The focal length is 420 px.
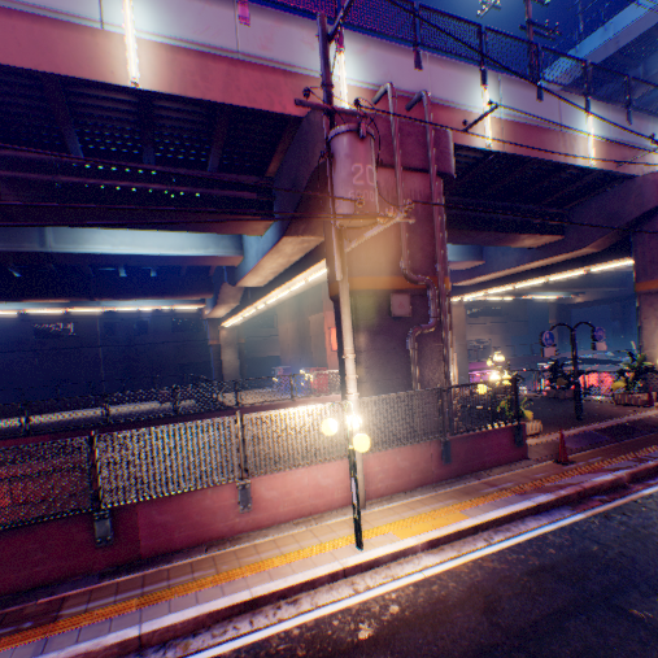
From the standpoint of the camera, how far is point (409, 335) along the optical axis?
10732mm

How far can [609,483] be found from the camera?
840 cm

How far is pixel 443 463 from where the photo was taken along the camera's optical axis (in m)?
9.26

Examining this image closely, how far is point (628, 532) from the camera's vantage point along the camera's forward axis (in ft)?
21.2

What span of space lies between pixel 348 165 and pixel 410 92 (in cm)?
672

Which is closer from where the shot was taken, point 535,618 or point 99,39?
point 535,618

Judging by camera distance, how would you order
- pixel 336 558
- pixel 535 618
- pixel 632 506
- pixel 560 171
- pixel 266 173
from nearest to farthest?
pixel 535 618 < pixel 336 558 < pixel 632 506 < pixel 266 173 < pixel 560 171

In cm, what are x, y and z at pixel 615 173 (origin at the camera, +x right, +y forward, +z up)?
(1128, 1591, 606)

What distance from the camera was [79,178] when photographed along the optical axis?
39.5 ft

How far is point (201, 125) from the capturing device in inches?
467

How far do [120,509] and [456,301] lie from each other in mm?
29879

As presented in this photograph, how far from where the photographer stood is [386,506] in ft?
27.1

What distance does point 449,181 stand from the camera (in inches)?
474

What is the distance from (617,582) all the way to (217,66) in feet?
41.9

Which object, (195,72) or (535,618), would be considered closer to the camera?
(535,618)

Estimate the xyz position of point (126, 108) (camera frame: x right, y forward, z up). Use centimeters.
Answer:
(-483, 1088, 529)

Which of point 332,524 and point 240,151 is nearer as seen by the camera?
point 332,524

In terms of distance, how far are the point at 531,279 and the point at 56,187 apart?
71.3 feet

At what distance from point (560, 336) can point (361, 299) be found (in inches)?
2188

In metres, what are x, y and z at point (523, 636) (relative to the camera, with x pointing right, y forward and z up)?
(2.28, 4.43, -3.59)

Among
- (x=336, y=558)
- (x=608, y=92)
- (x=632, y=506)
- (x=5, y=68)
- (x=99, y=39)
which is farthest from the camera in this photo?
(x=608, y=92)

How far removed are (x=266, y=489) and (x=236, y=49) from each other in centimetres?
1017

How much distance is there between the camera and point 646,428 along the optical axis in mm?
12031
